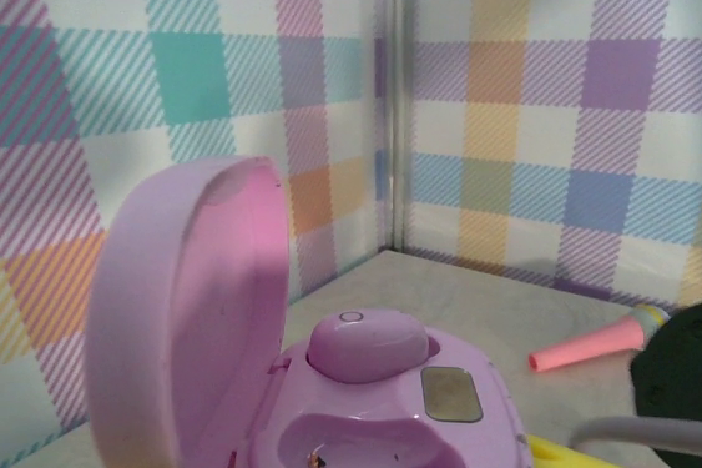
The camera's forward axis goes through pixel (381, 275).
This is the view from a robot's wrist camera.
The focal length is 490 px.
Q: Roughly where is the pink earbud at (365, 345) relative to the camera, in mm? Use x right, y up, z backward for the axes and give x, y, z.
A: [-3, -11, -80]
